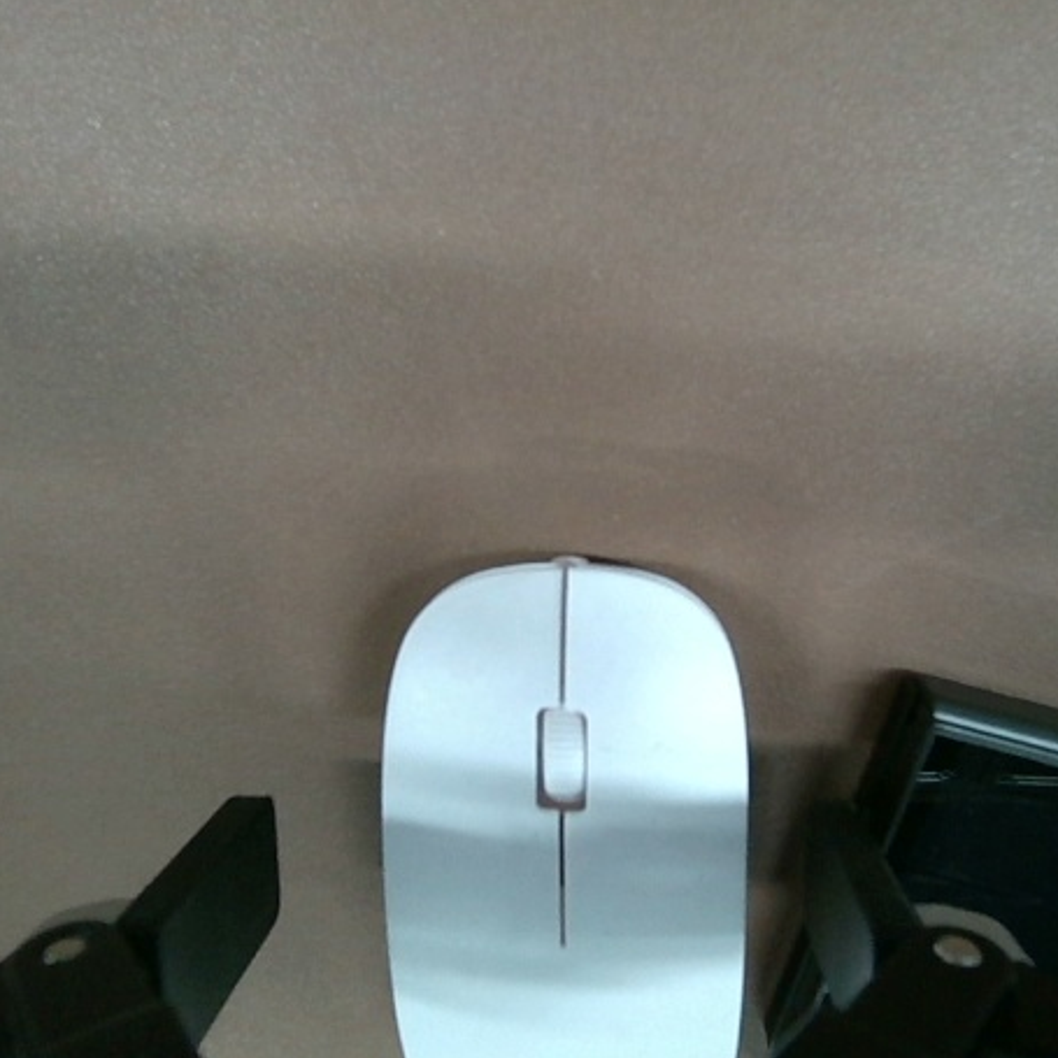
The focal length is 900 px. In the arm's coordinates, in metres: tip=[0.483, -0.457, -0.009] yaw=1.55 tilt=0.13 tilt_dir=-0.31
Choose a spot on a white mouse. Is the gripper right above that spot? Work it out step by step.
White mouse: at (563, 819)
Spot straight below the gripper: (541, 853)
Error right in the picture ~ 0.007 m
Error up in the picture ~ 0.022 m
Picture right, in the arm's axes = (cos(yaw), sin(yaw)) = (cos(1.55), sin(1.55)) = (0.021, 1.000)
Picture up, in the arm's axes = (-sin(yaw), cos(yaw)) = (-1.000, 0.021)
Move = error right * picture right + error up * picture up = 0.007 * (0.021, 1.000) + 0.022 * (-1.000, 0.021) = (-0.022, 0.007) m
New position = tip + move = (0.483, -0.457) + (-0.022, 0.007) = (0.461, -0.450) m
Distance to move = sqrt((-0.022)**2 + 0.007**2) = 0.023 m
Lined up (within 0.02 m)? 0.023 >= 0.02, so no
